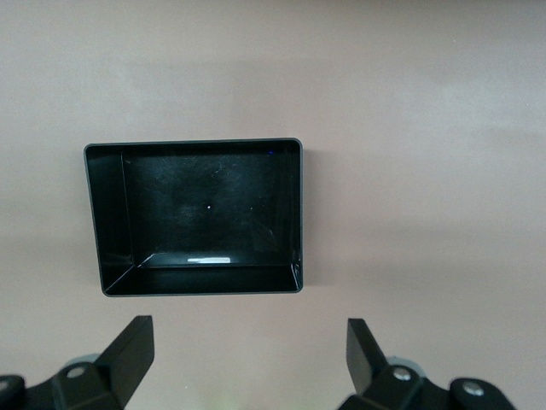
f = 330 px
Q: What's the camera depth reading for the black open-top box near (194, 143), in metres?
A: 0.521 meters
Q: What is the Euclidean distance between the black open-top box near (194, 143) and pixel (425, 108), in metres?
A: 0.398 meters
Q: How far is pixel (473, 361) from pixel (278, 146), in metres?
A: 0.582 meters
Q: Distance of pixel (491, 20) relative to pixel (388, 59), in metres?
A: 0.180 meters
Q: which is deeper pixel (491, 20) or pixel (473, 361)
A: pixel (473, 361)
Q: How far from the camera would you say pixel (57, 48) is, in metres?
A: 0.550 meters
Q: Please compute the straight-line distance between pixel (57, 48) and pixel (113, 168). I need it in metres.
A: 0.223 meters
